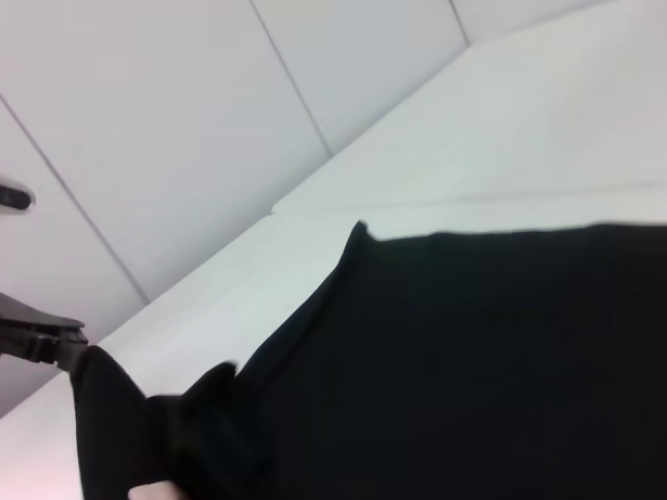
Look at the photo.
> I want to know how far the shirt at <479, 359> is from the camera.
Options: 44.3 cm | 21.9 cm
44.3 cm
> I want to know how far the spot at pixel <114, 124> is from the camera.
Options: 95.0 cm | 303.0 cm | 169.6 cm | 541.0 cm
95.0 cm
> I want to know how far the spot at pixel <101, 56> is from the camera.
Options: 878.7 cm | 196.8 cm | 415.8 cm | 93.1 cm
93.1 cm
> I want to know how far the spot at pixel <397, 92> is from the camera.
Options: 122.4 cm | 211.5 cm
122.4 cm
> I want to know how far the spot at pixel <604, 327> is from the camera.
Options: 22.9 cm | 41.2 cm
41.2 cm
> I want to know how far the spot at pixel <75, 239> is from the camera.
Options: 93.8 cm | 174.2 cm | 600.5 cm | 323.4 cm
93.8 cm
